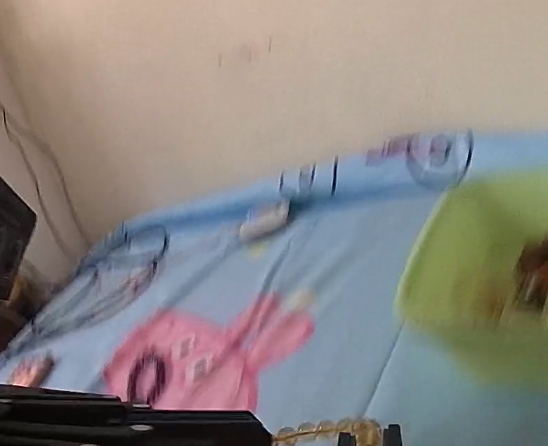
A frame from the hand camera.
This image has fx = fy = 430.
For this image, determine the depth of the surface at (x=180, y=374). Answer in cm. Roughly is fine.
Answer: The camera is 30 cm from the surface at (x=180, y=374).
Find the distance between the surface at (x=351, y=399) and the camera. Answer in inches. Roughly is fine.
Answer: It's 8 in away.
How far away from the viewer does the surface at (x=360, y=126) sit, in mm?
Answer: The camera is 487 mm from the surface at (x=360, y=126).
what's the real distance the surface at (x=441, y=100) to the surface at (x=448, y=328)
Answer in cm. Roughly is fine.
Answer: Just about 34 cm.
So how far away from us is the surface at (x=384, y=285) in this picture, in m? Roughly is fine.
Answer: The camera is 0.29 m from the surface at (x=384, y=285).
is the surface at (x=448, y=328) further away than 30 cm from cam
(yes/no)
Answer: no
